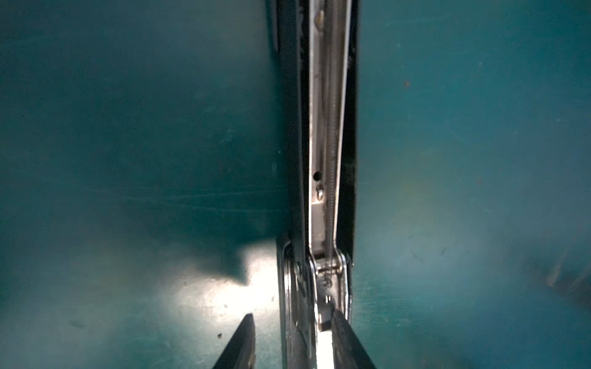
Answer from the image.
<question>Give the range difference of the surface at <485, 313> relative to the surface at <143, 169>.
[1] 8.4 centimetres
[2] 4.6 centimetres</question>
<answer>1</answer>
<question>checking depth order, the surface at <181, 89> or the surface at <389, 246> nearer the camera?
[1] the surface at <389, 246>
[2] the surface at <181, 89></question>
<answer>2</answer>
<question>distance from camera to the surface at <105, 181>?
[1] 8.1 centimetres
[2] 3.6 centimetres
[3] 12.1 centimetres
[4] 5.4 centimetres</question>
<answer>1</answer>
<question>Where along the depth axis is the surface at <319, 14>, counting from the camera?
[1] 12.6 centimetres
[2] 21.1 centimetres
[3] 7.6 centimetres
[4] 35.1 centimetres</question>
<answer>3</answer>
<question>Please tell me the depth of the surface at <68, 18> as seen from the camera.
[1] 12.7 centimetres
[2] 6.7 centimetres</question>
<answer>2</answer>
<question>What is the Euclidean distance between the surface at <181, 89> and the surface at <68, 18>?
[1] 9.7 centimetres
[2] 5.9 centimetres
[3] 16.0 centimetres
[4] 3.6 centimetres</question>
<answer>4</answer>
